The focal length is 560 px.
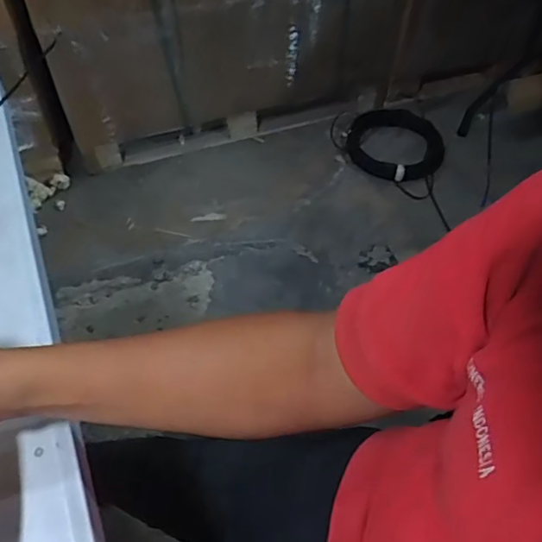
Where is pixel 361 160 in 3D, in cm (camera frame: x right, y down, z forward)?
(26.5, -32.6, 164.0)

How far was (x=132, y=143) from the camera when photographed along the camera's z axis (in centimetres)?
162.8

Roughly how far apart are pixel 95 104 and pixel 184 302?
0.592 m

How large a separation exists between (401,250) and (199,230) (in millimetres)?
556

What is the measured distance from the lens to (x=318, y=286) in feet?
4.745

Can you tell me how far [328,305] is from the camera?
1.450 m

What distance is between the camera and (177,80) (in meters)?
1.526

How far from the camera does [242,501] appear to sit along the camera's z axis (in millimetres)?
623

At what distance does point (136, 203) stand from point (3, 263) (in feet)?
3.450

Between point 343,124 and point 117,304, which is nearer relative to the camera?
point 117,304

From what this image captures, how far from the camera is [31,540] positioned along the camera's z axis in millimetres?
402

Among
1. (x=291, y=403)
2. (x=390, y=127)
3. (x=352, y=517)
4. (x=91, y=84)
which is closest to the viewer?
(x=291, y=403)

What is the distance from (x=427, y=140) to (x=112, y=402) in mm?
1620

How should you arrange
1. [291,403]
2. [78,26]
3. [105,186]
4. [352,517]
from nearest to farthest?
[291,403] → [352,517] → [78,26] → [105,186]

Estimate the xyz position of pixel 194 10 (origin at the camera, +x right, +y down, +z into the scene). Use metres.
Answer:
(-0.185, -0.630, 1.351)

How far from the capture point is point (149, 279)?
1437mm

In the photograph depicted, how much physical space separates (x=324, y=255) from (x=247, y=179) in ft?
1.178

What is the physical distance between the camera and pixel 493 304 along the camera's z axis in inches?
11.79

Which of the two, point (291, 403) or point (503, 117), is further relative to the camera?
point (503, 117)

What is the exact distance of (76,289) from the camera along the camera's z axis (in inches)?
55.27

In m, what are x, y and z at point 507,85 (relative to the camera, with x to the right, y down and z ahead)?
(0.582, -0.457, 1.377)

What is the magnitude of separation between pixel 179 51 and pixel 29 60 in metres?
0.363

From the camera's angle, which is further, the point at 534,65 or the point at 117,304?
the point at 534,65
